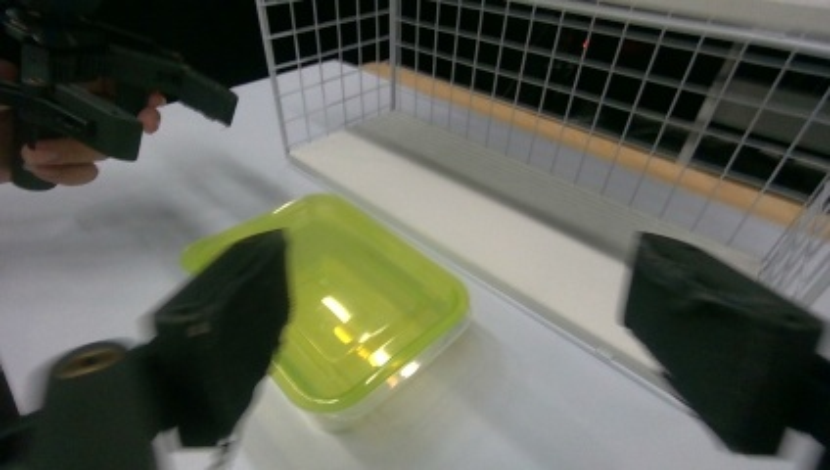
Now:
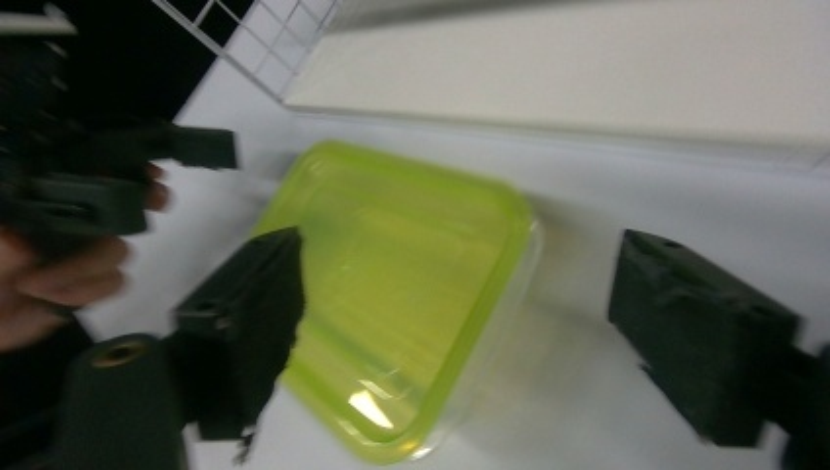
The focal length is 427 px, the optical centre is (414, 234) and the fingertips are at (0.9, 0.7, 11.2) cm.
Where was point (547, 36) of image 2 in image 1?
[498, 221]
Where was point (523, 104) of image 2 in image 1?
[470, 249]
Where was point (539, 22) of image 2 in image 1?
[496, 211]
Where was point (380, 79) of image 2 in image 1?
[377, 182]
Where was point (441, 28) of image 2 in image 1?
[432, 178]
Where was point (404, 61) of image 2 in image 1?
[398, 182]
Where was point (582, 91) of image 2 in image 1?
[508, 261]
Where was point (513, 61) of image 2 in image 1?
[473, 223]
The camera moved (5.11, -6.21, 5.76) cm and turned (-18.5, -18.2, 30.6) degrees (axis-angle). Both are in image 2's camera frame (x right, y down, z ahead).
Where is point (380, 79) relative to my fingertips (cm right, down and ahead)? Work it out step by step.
Same point in image 1: (377, 182)
Lens distortion: small
Corrected for the turn = (377, 182) rotated by (18.5, 18.2, -30.6) degrees = (448, 27)
Disparity in x = 448 − 380 = 68 px
Pixels from centre = 448 − 414 = 34 px
Depth = (focal length × move right − pixels from centre × move ahead) / disparity = (427 × 5.11 − 34 × 5.76) / 68 = (2181.97 − 195.84) / 68 = 1986.13 / 68 = 29.2 cm
Right of the camera = (x − centre x) × depth / focal length = (380 − 414) × 29.2 / 427 = -2.3 cm
Down from the camera = (y − centre y) × depth / focal length = (79 − 234) × 29.2 / 427 = -10.6 cm
Offset = (right, down, depth) − fingertips = (-2.3, -10.6, 29.2) − (0.9, 0.7, 11.2) = (-3.2, -11.3, 18.0) cm
Between the fingers? no
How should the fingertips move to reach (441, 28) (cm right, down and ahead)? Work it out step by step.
Same point in image 1: (432, 178)
Lens distortion: small
Corrected for the turn = (432, 178) rotated by (18.5, 18.2, -30.6) degrees = (500, -17)
Disparity in x = 500 − 441 = 59 px
Pixels from centre = 500 − 414 = 86 px
Depth = (focal length × move right − pixels from centre × move ahead) / disparity = (427 × 5.11 − 86 × 5.76) / 59 = (2181.97 − 495.36) / 59 = 1686.61 / 59 = 28.6 cm
Right of the camera = (x − centre x) × depth / focal length = (441 − 414) × 28.6 / 427 = 1.8 cm
Down from the camera = (y − centre y) × depth / focal length = (28 − 234) × 28.6 / 427 = -13.8 cm
Offset = (right, down, depth) − fingertips = (1.8, -13.8, 28.6) − (0.9, 0.7, 11.2) = (0.9, -14.5, 17.4) cm
Between the fingers? no
